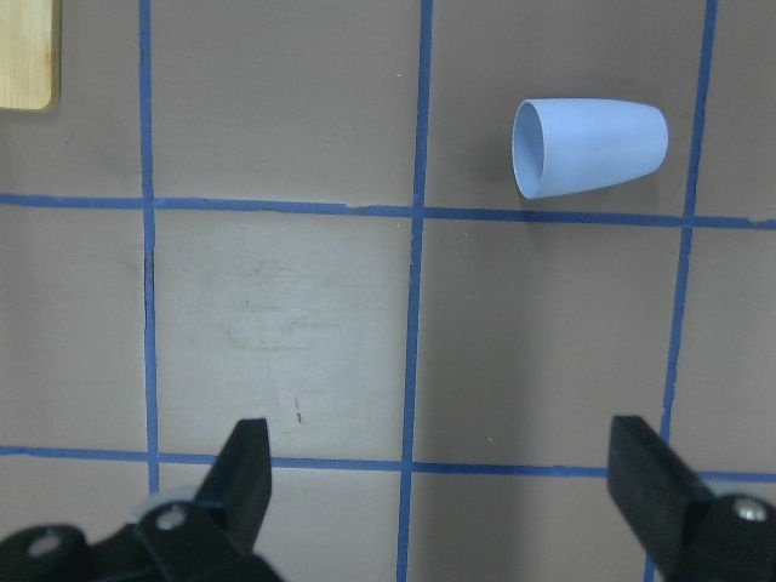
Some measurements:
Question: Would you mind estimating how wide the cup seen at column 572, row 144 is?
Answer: 6.8 centimeters or so.

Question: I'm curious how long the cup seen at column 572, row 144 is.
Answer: Roughly 11.8 centimeters at its longest.

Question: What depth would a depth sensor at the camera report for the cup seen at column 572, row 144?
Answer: It's roughly 41.7 centimeters from the lens.

